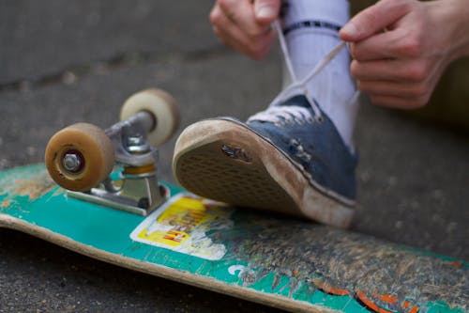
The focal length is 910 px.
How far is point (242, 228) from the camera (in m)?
0.795
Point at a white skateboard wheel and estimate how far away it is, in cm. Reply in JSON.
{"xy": [80, 157], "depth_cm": 72.9}
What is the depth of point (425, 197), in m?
1.049
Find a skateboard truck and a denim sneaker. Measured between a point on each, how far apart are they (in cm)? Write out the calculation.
Skateboard truck: pixel (120, 148), depth ≈ 80.2 cm
Denim sneaker: pixel (272, 162), depth ≈ 72.4 cm
Offset in the image plane ≈ 13.2 cm
Depth offset = 80.2 - 72.4 = 7.8 cm
Total distance = √(offset in the image plane² + depth offset²) = √(13.2² + 7.8²) = 15.3 cm
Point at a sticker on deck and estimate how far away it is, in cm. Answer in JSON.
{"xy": [186, 226], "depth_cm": 79.2}
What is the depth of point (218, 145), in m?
0.702
